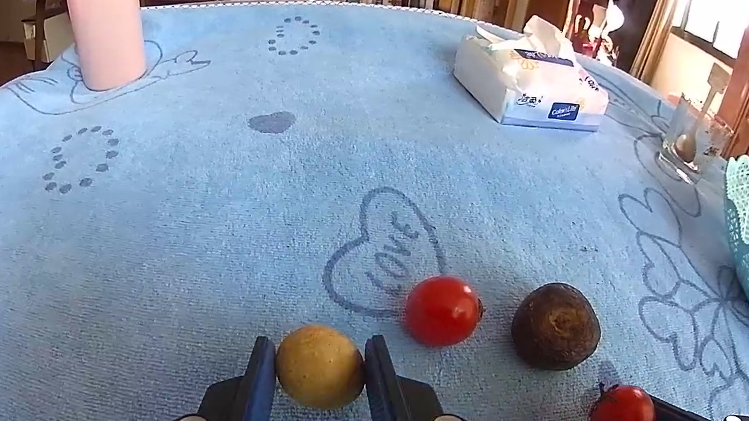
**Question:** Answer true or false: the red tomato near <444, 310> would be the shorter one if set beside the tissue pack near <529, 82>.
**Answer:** True

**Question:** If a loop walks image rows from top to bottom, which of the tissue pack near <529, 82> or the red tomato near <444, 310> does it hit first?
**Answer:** The tissue pack

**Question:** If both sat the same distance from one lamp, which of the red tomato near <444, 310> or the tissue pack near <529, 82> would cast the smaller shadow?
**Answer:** The red tomato

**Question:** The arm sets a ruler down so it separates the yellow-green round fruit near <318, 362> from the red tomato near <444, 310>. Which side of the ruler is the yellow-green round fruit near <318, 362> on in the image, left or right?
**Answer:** Left

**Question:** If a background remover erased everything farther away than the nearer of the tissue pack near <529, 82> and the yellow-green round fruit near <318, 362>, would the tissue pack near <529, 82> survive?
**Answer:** No

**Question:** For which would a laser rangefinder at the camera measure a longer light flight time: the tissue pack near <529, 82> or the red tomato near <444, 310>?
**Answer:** The tissue pack

